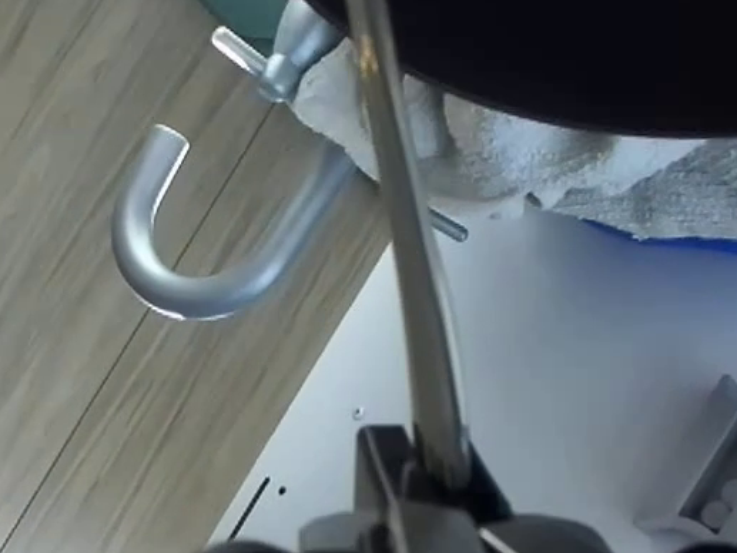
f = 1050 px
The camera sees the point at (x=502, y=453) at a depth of 490 mm.
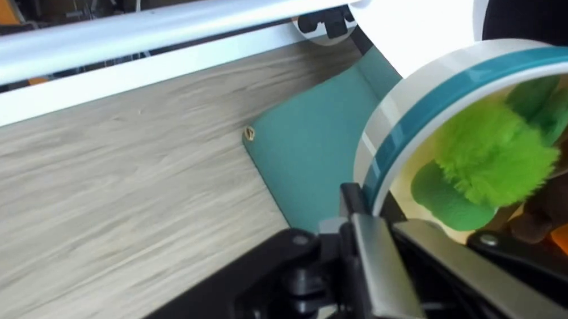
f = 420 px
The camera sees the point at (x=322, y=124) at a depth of 1452 mm.
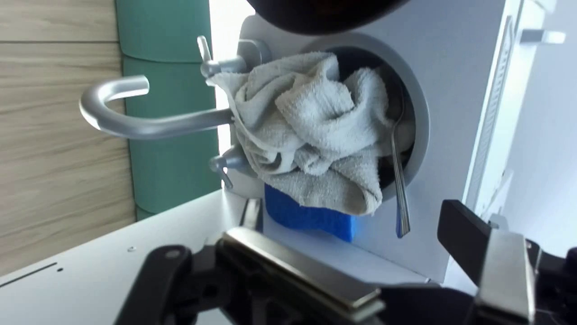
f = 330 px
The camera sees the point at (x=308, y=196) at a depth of 321 mm.
